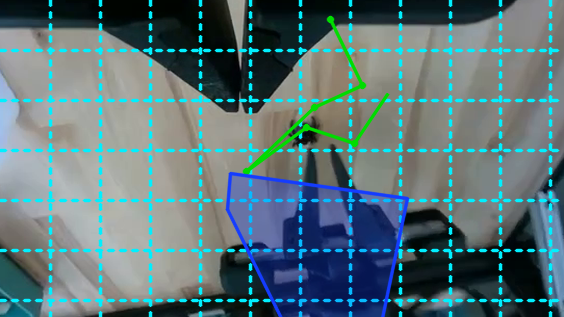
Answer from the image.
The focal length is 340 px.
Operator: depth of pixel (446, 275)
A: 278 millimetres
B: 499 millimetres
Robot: B: 499 millimetres
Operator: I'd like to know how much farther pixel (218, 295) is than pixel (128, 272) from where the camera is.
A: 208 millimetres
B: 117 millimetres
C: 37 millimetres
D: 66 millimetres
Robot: D: 66 millimetres
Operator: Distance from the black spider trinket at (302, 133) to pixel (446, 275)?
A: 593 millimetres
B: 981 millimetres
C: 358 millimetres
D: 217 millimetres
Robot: C: 358 millimetres
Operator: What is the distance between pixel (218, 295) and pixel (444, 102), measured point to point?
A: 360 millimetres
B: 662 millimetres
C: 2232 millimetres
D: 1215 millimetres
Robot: A: 360 millimetres
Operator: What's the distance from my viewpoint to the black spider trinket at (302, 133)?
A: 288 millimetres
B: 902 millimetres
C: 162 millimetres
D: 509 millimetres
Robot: A: 288 millimetres
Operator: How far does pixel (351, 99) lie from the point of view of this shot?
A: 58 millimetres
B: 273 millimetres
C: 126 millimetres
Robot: B: 273 millimetres
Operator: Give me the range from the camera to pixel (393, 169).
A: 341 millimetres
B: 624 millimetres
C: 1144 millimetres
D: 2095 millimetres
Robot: A: 341 millimetres
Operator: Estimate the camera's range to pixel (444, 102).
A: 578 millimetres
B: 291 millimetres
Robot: B: 291 millimetres
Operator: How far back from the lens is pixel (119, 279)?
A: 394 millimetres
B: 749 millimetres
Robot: A: 394 millimetres
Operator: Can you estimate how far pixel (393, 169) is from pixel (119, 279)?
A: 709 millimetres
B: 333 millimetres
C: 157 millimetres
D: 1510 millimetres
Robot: B: 333 millimetres
